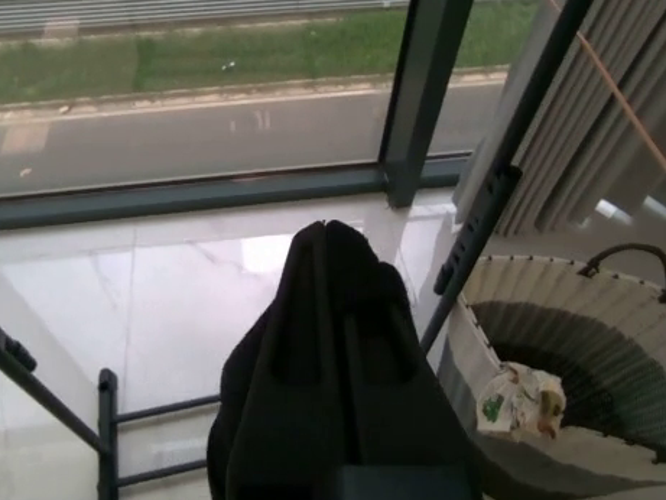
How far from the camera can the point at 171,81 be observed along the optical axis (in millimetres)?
1112

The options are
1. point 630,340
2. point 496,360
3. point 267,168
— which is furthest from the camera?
point 267,168

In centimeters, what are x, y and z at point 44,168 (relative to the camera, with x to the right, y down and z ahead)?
(-79.4, -22.5, 121.3)

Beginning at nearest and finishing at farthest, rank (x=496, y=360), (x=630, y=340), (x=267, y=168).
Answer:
(x=496, y=360)
(x=630, y=340)
(x=267, y=168)

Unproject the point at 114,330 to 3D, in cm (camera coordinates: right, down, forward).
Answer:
(-54.4, 20.0, 111.9)

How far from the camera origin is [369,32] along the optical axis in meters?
1.15

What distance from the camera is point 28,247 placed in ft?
3.93

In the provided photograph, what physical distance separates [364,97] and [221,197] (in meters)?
0.48

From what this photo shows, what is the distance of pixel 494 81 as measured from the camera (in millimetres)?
1342

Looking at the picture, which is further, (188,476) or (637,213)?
(637,213)

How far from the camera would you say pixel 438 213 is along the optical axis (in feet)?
4.80

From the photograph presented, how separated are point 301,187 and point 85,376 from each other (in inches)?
30.09

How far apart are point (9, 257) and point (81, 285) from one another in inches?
8.75

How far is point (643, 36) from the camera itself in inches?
43.71

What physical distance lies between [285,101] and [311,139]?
0.530ft

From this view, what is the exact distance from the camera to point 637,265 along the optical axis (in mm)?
1458

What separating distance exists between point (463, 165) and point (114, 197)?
1.05m

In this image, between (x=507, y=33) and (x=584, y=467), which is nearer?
(x=584, y=467)

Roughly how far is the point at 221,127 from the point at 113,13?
389mm

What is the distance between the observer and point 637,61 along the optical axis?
117.7 cm

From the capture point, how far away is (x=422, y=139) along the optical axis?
130.7 cm

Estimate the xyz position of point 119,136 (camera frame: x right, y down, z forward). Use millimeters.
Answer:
(-570, -302, 1199)

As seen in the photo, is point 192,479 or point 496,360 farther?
point 192,479
